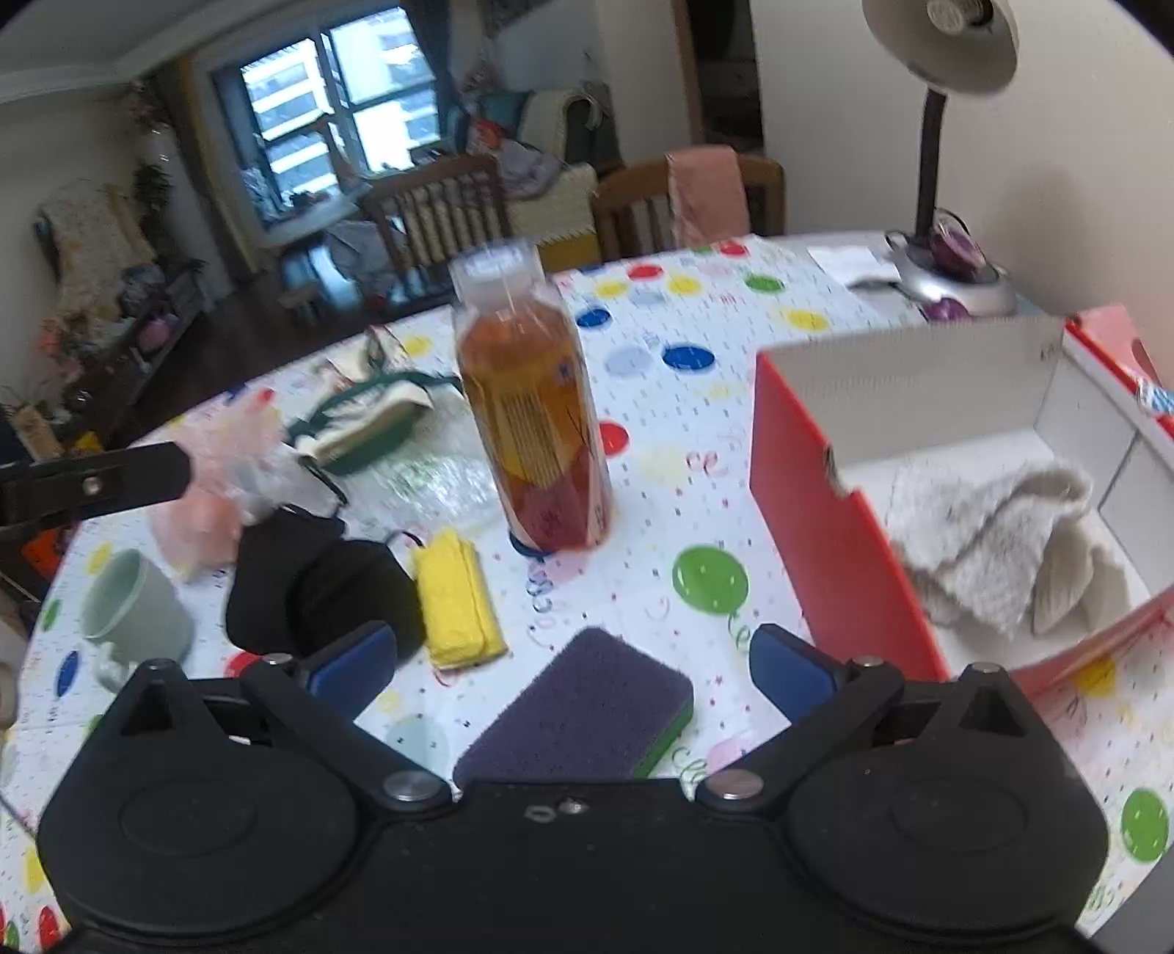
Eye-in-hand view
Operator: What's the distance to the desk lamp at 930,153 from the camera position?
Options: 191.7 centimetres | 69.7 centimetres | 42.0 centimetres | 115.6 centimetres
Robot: 42.0 centimetres
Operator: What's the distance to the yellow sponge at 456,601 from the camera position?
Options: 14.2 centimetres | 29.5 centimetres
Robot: 29.5 centimetres
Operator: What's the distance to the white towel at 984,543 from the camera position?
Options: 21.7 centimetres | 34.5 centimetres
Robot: 21.7 centimetres
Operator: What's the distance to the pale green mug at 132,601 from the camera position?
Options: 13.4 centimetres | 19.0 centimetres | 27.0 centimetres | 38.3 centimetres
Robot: 27.0 centimetres
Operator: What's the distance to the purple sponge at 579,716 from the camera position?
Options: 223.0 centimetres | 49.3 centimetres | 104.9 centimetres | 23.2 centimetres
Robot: 23.2 centimetres
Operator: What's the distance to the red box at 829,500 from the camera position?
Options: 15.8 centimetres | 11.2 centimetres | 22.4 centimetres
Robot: 22.4 centimetres
